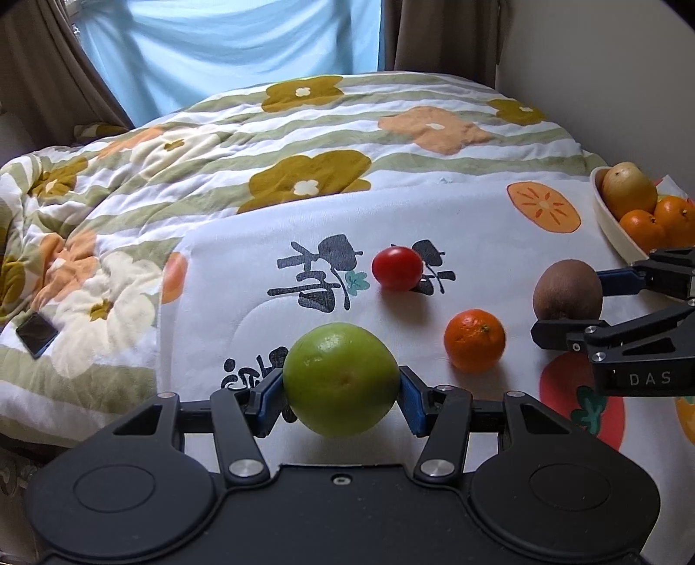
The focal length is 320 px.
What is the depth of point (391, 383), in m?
0.12
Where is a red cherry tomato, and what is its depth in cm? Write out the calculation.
Position in the image: (396, 267)
Edges: (397, 246), (397, 290)
Apparent size = 290 - 246 = 44 px
Actual size ≈ 2.9 cm
Distance from the camera = focal length * actual size / apparent size = 320 * 2.9 / 44 = 21.1 cm
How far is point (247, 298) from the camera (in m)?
0.22
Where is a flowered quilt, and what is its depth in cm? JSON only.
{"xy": [92, 220], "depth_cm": 61.7}
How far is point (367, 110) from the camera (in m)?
0.80
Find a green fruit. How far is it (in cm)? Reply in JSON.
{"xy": [341, 377], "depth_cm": 11.8}
